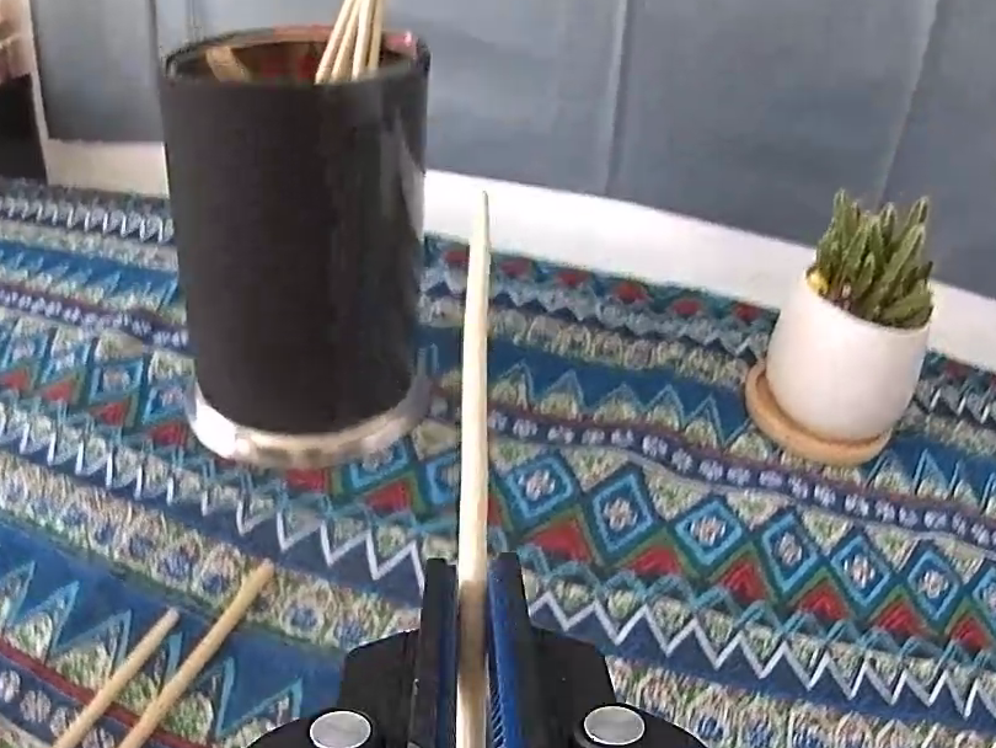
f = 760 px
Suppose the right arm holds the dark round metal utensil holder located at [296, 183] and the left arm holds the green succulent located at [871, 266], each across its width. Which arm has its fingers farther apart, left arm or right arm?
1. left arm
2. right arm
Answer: 2
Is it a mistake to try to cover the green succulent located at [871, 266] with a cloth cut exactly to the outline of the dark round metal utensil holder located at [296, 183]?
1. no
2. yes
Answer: 1
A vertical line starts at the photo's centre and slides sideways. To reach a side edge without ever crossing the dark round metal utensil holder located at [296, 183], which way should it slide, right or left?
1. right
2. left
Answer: 1
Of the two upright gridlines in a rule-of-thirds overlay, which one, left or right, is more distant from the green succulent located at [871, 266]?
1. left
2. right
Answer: 1
